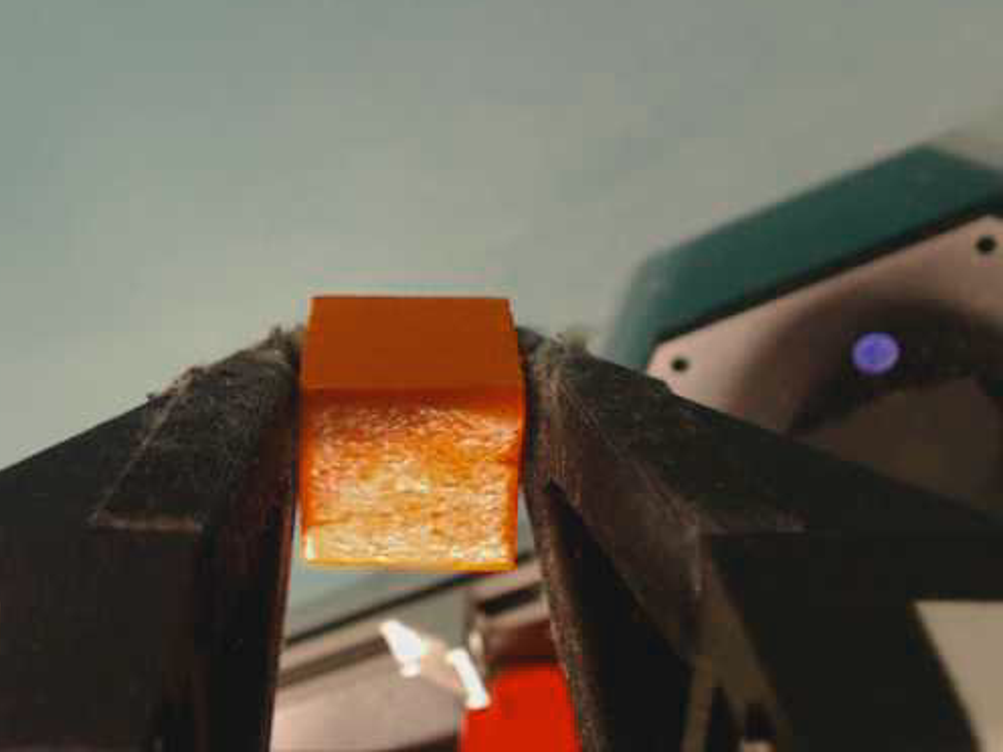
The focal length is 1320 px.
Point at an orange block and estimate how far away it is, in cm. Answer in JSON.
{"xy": [413, 459], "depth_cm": 13.2}
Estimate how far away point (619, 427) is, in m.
0.113
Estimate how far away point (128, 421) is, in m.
0.117
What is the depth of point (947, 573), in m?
0.081
